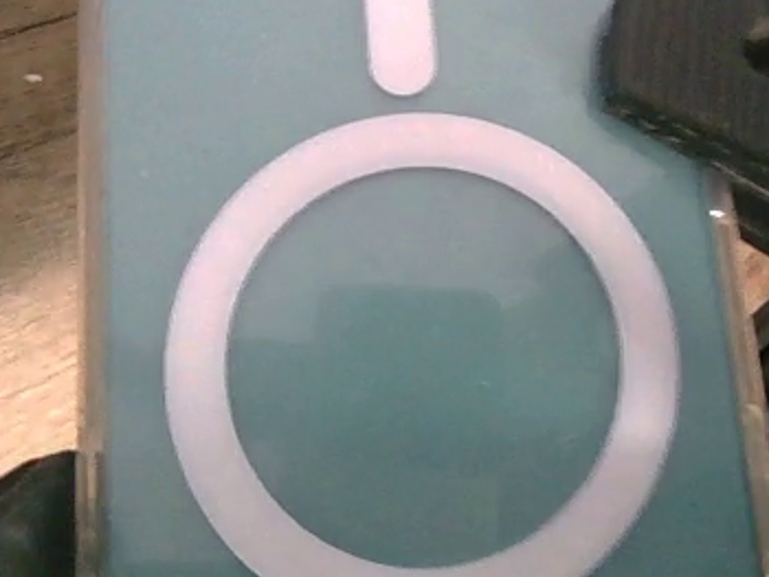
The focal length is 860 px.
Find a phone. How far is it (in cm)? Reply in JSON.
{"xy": [425, 446], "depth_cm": 9.1}
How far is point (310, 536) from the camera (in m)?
0.09
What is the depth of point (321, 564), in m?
0.09
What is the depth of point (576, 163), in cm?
9.8
